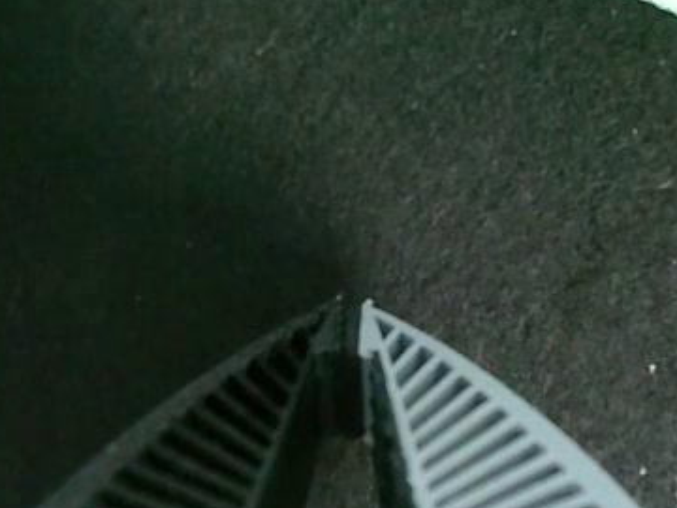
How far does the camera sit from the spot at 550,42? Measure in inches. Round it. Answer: 6 inches
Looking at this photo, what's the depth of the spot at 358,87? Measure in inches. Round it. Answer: 7 inches
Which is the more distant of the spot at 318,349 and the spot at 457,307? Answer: the spot at 457,307
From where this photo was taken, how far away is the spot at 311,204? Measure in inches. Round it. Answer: 7 inches
